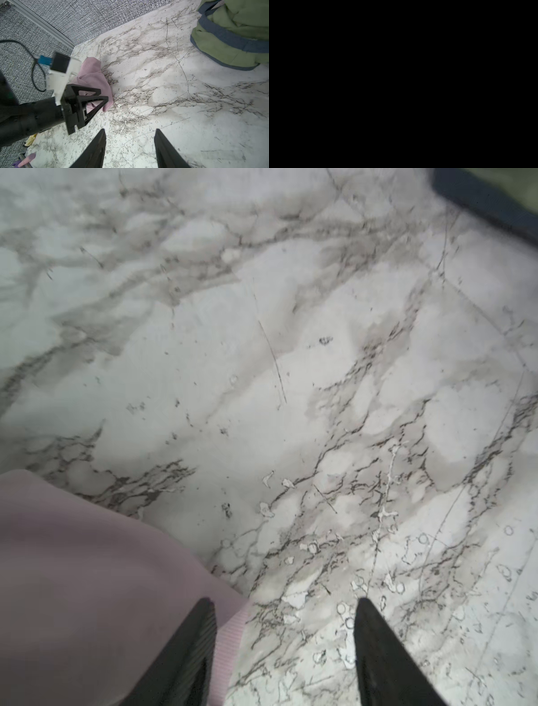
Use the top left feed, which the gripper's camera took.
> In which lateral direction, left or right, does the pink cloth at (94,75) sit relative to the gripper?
Left.
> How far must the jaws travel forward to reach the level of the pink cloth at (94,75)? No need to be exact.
Around 26 centimetres.
